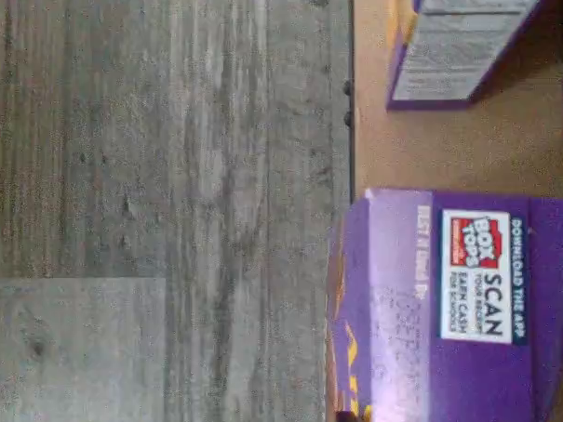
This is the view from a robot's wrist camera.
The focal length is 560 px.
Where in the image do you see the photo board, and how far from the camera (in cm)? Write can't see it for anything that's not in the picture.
can't see it

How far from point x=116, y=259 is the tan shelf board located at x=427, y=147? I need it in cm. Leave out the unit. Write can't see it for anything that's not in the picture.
23.8

